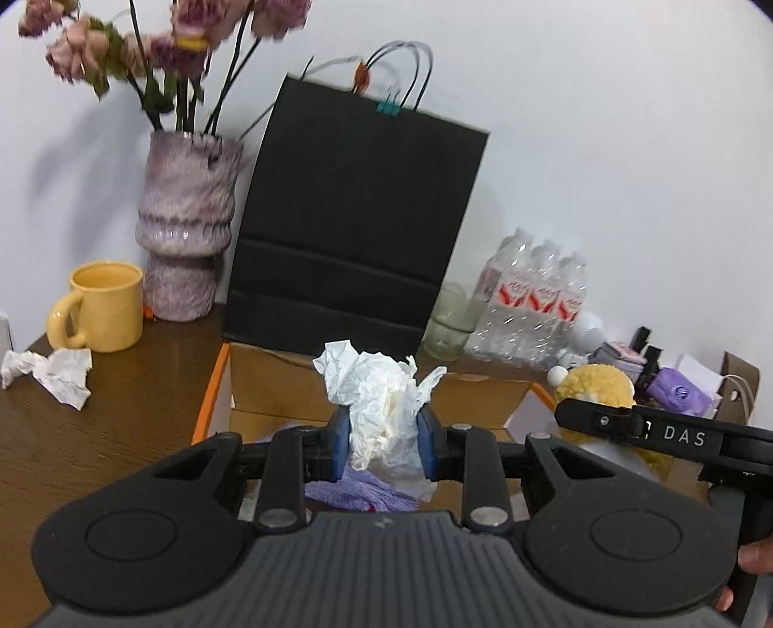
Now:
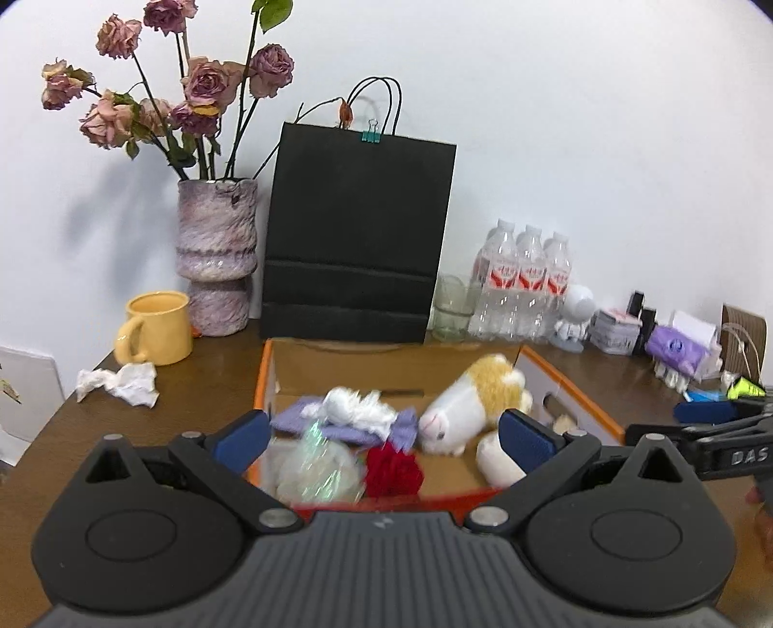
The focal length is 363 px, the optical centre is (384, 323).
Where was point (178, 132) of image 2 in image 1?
[159, 73]
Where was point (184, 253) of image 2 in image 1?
[145, 218]
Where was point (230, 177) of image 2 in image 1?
[211, 132]
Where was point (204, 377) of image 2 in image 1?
[149, 374]
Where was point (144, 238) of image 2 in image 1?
[110, 196]
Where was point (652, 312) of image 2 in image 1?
[658, 351]
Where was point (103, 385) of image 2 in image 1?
[30, 372]
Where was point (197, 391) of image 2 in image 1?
[137, 393]
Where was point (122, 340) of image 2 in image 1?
[56, 318]
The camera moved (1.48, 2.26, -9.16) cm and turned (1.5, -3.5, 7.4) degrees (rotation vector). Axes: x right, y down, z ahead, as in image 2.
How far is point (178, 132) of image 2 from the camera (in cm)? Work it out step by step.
Match in image 1: (159, 73)
Lens distortion: too large to triangulate
Estimated depth ≈ 42.7 cm
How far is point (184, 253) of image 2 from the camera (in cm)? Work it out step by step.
Match in image 1: (145, 218)
Lens distortion: too large to triangulate
Estimated depth ≈ 46.8 cm
